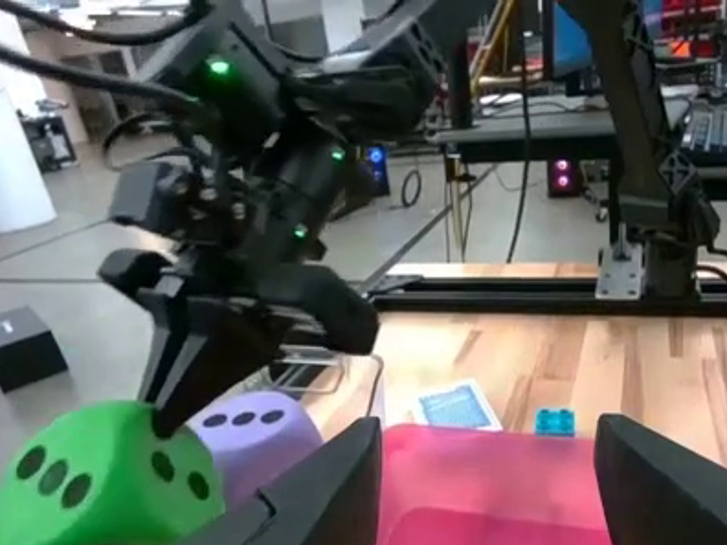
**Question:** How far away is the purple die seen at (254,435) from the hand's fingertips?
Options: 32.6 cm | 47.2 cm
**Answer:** 32.6 cm

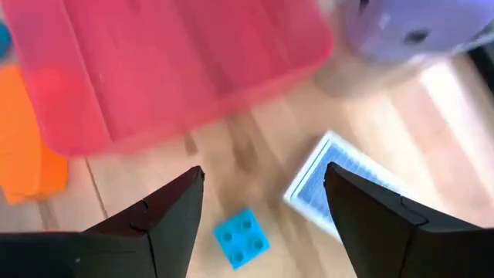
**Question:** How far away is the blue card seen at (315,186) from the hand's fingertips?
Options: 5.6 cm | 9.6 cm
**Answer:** 9.6 cm

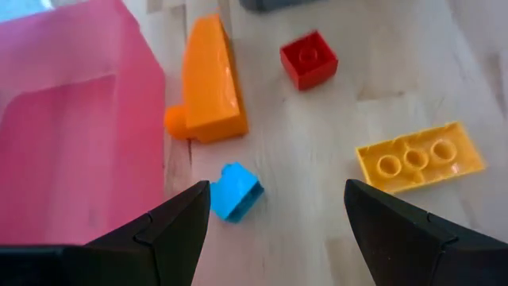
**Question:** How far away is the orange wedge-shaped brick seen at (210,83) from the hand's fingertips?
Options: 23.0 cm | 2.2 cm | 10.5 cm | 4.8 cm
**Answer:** 10.5 cm

